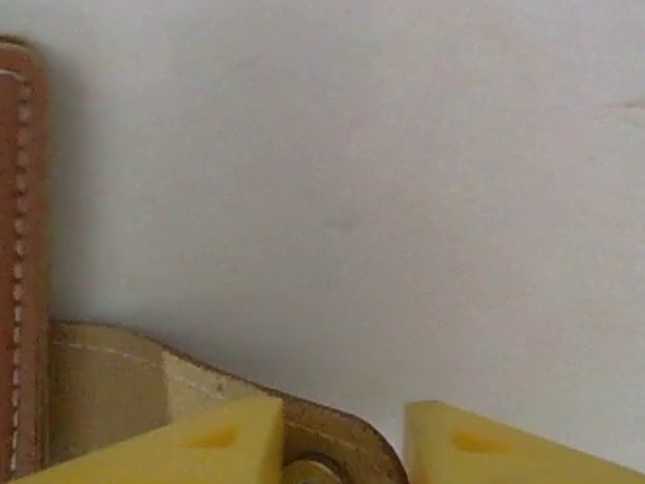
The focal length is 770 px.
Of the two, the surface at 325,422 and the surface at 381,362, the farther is the surface at 381,362.
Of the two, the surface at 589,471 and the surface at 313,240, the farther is the surface at 313,240.
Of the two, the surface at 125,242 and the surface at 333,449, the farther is the surface at 125,242.
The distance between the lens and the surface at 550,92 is 11.4 cm.
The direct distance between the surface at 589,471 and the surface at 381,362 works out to 5.0 cm.
